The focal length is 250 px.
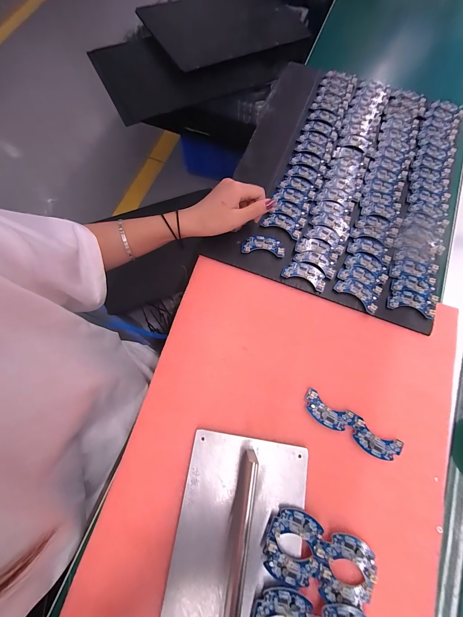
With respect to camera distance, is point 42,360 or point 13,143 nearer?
point 42,360

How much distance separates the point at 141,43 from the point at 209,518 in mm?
1258

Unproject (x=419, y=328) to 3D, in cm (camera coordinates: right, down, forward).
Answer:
(27.1, 2.9, 36.2)

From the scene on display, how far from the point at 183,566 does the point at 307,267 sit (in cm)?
40.7

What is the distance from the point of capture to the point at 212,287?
0.382m

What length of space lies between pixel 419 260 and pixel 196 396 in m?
0.391

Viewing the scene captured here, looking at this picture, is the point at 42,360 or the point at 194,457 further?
the point at 194,457

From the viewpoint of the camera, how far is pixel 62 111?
5.095 ft

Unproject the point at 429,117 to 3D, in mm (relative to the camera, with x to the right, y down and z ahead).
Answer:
(379, -366, 480)

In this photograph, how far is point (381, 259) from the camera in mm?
384

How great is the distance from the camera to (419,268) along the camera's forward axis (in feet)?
1.248

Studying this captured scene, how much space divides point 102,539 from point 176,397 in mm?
174

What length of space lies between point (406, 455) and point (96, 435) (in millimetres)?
422

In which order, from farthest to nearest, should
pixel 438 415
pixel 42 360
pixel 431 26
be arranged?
1. pixel 431 26
2. pixel 438 415
3. pixel 42 360

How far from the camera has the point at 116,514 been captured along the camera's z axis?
0.974 ft

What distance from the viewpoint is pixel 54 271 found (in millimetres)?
257

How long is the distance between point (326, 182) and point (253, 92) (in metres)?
0.585

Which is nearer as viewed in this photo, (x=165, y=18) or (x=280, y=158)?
(x=280, y=158)

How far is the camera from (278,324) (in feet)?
1.202

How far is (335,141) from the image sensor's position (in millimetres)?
461

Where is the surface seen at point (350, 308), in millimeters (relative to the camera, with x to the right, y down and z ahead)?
(175, 1, 368)

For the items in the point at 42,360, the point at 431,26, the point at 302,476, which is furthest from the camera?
the point at 431,26

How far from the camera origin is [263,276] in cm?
38.3
